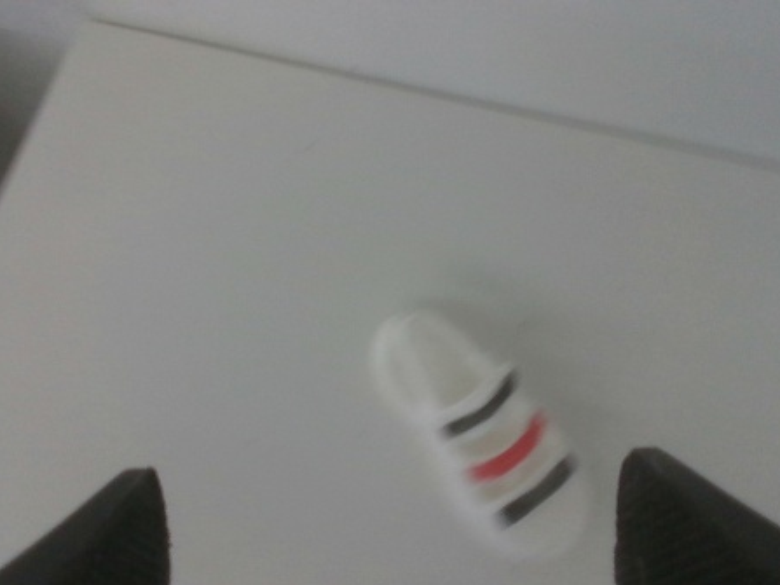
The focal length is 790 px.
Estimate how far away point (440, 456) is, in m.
0.36
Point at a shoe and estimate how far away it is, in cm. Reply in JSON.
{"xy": [487, 433], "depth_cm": 33.5}
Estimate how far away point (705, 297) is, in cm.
40.0
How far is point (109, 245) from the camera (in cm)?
41.4
